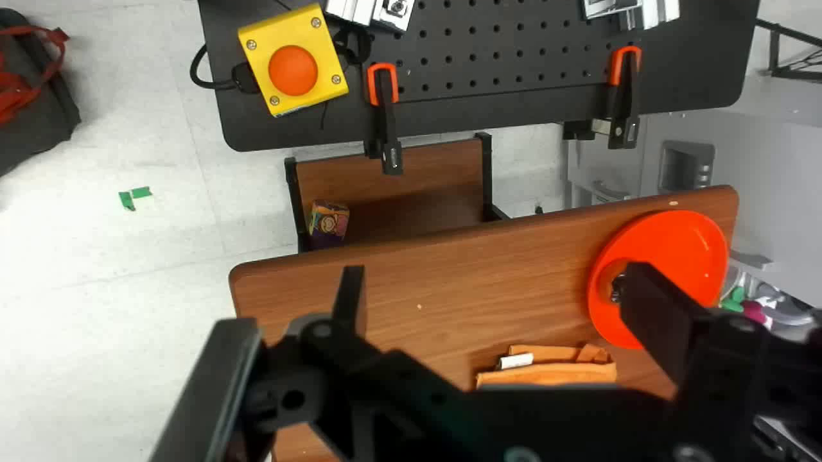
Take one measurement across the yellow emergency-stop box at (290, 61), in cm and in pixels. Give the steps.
Real size ≈ 7.2 cm
Edges: (254, 74), (334, 47)
Size in pixels = √((334 − 254)² + (74 − 47)²) = 84 px
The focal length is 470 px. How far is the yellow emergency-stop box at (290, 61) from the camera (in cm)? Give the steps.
Distance from the camera = focal length × real size / size in pixels = 470 × 7.2 / 84 = 40.3 cm
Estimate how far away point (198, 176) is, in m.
1.146
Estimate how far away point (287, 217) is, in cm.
123.7
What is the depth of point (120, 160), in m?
1.094
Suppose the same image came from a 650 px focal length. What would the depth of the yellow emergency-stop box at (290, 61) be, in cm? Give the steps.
Distance from the camera = focal length × real size / size in pixels = 650 × 7.2 / 84 = 55.7 cm
